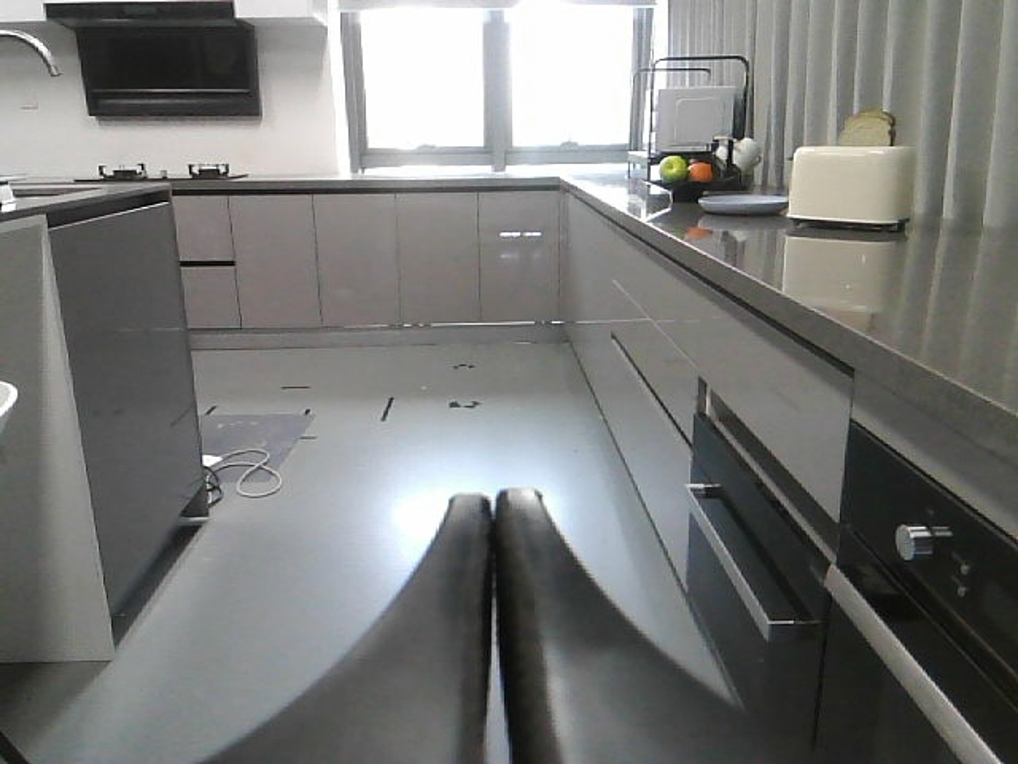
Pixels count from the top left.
<question>Direction check: does moving the apple to the toaster mean going left or right in the image?</question>
<answer>right</answer>
<question>hey, quick one: if someone slid the toaster over to the apple, would it be getting closer to the camera or farther from it?</question>
<answer>farther</answer>
<question>Is the toaster too wide for the jaws at an opening of 0.065m?</question>
<answer>yes</answer>
